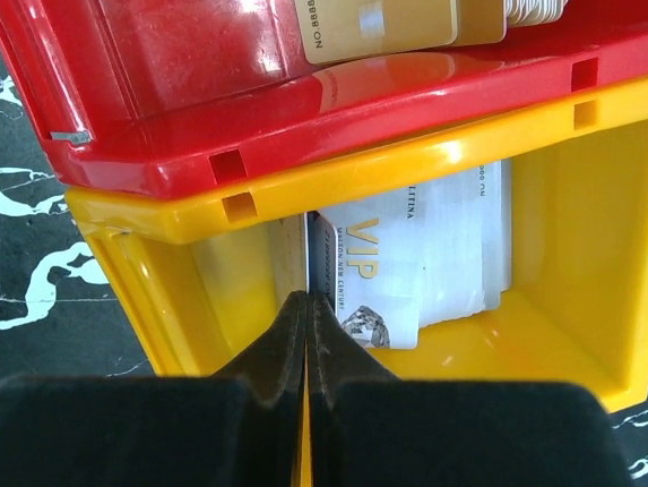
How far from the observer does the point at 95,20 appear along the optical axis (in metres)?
0.141

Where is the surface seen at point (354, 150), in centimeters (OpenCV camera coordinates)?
(0.7, -2.2, 10.5)

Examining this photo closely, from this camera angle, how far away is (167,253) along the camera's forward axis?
0.156 m

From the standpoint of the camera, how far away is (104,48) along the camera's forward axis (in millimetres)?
143

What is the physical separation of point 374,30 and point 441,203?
0.070 metres

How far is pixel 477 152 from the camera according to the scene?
0.358 feet

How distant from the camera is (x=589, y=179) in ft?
0.487

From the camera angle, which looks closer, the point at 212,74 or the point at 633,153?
the point at 633,153

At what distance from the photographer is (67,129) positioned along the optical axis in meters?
0.122

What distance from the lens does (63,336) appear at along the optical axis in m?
0.194

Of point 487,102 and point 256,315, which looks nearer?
point 487,102

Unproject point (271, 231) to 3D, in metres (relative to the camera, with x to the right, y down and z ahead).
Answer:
(-0.022, -0.005, 0.185)

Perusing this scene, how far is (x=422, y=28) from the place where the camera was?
14.2cm

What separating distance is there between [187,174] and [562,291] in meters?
0.155

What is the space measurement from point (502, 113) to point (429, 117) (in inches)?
0.78

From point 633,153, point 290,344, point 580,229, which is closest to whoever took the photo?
point 290,344

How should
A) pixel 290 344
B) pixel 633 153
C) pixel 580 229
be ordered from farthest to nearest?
1. pixel 580 229
2. pixel 633 153
3. pixel 290 344

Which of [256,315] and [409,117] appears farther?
[256,315]

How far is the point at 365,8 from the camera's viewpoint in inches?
5.76

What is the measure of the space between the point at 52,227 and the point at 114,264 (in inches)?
1.99

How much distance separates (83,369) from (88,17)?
15.1 cm

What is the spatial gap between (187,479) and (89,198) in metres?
0.116

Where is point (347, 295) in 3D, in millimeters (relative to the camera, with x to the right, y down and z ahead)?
(9, 20, 173)
